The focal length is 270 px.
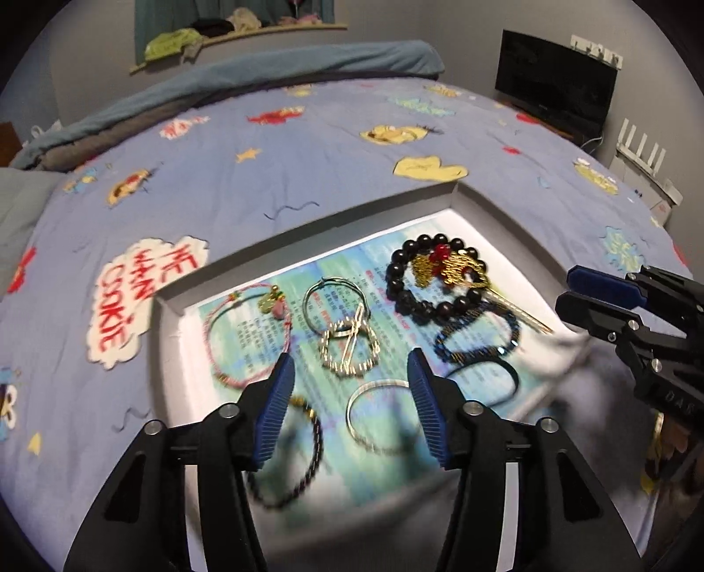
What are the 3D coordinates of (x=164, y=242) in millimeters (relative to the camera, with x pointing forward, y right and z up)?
(243, -207, 53)

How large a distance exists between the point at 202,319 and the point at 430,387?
0.17 m

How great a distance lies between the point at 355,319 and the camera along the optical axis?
0.19 metres

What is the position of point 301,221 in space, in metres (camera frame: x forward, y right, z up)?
(0.254, -0.049, 0.068)

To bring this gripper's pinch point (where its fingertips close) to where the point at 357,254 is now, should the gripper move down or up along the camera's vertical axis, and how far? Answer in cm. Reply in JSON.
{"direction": "up", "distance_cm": 6.5}

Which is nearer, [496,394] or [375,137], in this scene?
[496,394]

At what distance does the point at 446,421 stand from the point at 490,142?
518mm

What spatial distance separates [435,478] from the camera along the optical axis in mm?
123

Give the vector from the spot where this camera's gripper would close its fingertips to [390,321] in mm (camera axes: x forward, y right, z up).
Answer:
(58, 27, 13)

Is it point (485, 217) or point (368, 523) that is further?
point (485, 217)

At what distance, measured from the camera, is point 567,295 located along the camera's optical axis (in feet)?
0.37

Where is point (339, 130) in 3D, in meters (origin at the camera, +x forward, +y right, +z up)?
(0.416, -0.023, 0.282)

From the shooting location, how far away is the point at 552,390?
0.475ft

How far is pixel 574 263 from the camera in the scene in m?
0.22

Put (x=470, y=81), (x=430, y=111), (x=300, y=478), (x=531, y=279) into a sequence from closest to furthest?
(x=300, y=478), (x=531, y=279), (x=430, y=111), (x=470, y=81)

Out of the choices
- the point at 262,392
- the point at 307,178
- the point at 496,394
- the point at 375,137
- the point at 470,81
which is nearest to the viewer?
the point at 262,392

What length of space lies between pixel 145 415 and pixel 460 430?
0.653ft

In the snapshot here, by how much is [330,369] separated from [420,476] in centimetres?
8.8

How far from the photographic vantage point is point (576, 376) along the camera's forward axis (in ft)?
0.48

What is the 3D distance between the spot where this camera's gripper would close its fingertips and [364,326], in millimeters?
58

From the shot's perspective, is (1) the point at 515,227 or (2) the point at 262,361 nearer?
(2) the point at 262,361

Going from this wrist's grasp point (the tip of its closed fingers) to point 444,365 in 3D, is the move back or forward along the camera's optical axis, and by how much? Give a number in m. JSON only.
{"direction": "forward", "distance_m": 0.037}

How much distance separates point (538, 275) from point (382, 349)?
0.15 m

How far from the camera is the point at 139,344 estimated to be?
170 millimetres

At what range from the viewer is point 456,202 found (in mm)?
250

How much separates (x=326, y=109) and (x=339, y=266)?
481mm

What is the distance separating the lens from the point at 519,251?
0.20 meters
